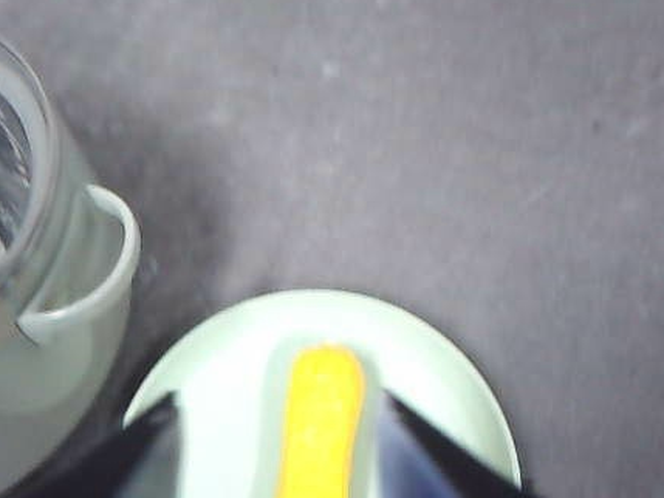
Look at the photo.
(1) Of the spot at pixel (82, 327) and the spot at pixel (118, 25), which one is farther from the camera?
Solution: spot at pixel (118, 25)
(2) Guess how far the plate @ (454, 384) is from the lens. Answer in centimetres. A rough figure will do.
Solution: 37
(3) Which is at a greater distance from the camera, the spot at pixel (79, 107) or the corn @ (318, 469)?
Solution: spot at pixel (79, 107)
(4) the depth at the spot at pixel (197, 228) (centimetres)? A rough figure will do.
Solution: 45
(5) Depth check: is the spot at pixel (222, 365) in front of the spot at pixel (452, 158) from the camera's point of view?
Solution: Yes
(6) dist the spot at pixel (222, 365) to the corn @ (318, 469) (centimetres)? A rough figure will do.
Solution: 9
